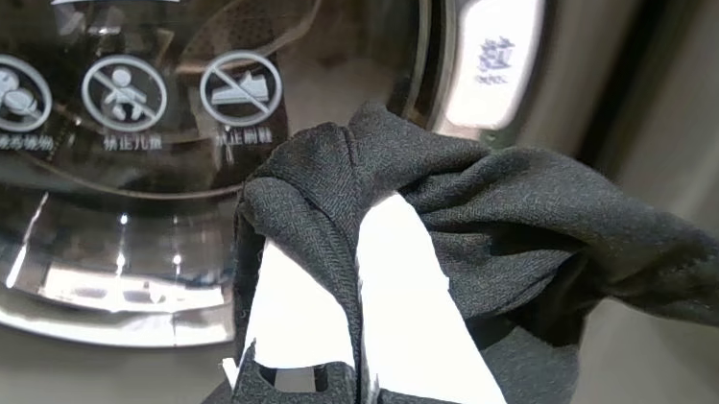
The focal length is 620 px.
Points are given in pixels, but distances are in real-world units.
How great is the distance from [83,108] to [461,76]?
243 mm

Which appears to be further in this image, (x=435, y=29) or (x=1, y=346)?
(x=1, y=346)

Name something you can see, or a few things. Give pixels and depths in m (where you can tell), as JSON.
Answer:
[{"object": "closed round door", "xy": [83, 84], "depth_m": 0.379}, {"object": "dark garment", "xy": [495, 210]}]

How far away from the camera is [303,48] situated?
0.39 m

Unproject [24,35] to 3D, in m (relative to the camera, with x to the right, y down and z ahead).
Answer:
(-0.200, -0.100, 0.354)

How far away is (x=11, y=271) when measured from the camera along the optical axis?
466mm

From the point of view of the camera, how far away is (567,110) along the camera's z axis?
0.46 m

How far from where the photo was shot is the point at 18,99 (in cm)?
37.9

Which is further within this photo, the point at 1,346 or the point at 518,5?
the point at 1,346

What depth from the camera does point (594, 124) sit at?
1.721 ft

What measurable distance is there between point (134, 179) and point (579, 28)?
313 mm

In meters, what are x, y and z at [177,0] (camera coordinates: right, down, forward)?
(-0.107, -0.118, 0.357)

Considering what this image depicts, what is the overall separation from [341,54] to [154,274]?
0.784 feet

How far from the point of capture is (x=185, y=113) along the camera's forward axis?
404mm

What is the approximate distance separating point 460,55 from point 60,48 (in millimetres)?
245

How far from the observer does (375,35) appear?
393 millimetres

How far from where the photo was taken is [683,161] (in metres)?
0.48
